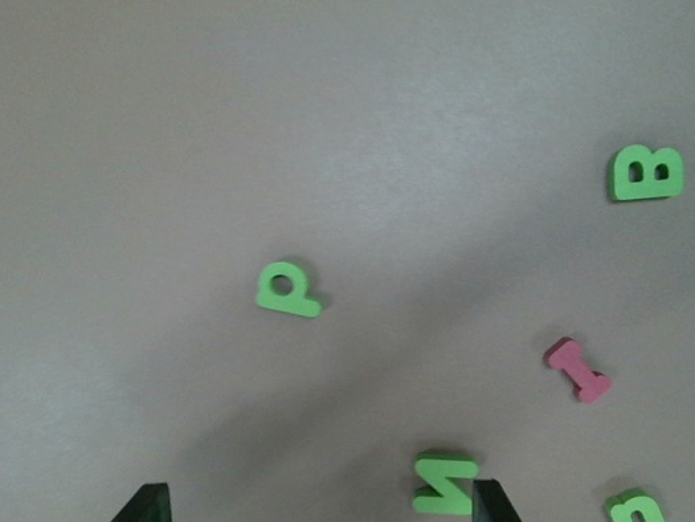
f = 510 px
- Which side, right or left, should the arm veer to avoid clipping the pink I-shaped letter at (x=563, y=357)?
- left
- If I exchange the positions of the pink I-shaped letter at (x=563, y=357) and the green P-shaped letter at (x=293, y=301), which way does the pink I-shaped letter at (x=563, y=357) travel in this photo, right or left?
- left
